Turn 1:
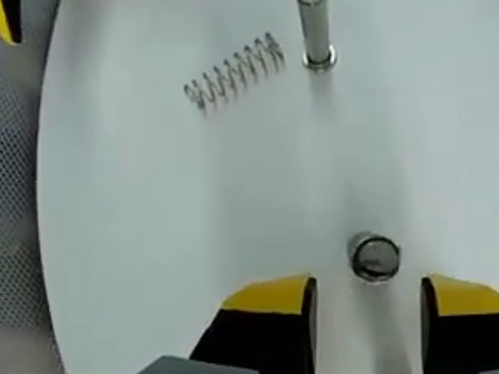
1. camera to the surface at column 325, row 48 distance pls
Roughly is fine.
It's 16 centimeters away.
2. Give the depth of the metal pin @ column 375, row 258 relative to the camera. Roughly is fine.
The metal pin @ column 375, row 258 sits about 16 centimeters away.
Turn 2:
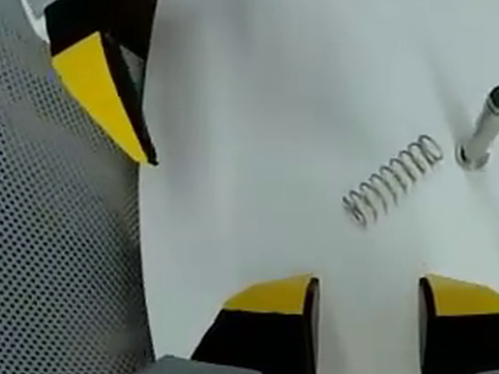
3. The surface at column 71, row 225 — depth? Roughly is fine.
I'd say 21 centimeters.
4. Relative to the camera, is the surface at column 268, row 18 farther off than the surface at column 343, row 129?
yes
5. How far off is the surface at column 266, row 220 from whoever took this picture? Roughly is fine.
19 centimeters or so.
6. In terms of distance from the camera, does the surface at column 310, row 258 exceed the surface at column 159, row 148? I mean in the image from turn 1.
no
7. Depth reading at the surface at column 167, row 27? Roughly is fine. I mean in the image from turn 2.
Roughly 26 centimeters.
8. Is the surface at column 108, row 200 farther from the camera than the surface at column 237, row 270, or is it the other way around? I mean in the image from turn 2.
Farther: the surface at column 108, row 200
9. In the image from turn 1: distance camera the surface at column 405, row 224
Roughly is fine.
16 centimeters.
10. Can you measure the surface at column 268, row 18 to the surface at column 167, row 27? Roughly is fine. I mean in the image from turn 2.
Approximately 8 centimeters.
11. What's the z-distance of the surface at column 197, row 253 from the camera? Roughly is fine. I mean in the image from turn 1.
Estimated at 18 centimeters.
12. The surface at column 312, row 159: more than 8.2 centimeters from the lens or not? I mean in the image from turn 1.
yes
